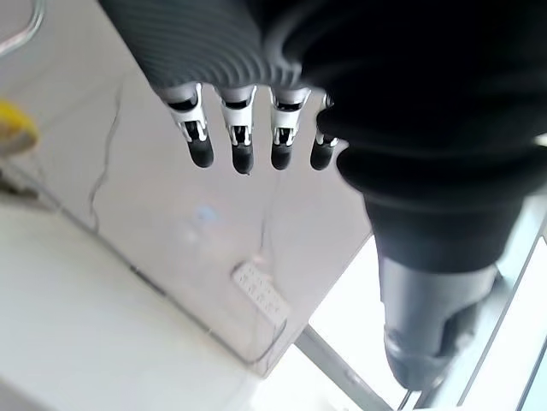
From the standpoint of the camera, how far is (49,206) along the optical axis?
52.9 centimetres

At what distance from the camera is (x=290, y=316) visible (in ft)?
2.651

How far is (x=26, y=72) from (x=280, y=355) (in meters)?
0.927

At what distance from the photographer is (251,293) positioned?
0.738m

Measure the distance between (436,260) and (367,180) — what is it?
2.9cm

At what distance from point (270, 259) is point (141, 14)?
2.435ft

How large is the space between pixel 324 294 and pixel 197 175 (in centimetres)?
53.6

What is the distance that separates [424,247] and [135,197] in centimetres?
69.1

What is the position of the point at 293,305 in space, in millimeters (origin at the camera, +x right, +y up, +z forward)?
(42, -258, 814)

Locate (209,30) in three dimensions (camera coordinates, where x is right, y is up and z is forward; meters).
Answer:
(-0.016, 0.044, 0.062)

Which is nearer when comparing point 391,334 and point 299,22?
point 299,22

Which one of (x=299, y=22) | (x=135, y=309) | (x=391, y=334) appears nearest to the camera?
(x=299, y=22)

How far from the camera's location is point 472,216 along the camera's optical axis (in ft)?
0.206

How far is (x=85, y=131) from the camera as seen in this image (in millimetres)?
603

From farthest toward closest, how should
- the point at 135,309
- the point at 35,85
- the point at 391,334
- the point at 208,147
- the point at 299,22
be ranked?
the point at 35,85 > the point at 135,309 > the point at 208,147 > the point at 391,334 > the point at 299,22

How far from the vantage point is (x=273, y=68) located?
2.78 inches

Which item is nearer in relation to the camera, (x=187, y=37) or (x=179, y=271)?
(x=187, y=37)

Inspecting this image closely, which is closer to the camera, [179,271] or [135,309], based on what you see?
[135,309]

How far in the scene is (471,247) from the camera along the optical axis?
0.068 metres

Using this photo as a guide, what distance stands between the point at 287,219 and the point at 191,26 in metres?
0.754

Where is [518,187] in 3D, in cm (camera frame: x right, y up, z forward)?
(5.1, 0.7, 5.7)

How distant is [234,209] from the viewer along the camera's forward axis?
744 mm

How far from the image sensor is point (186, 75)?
3.16 inches
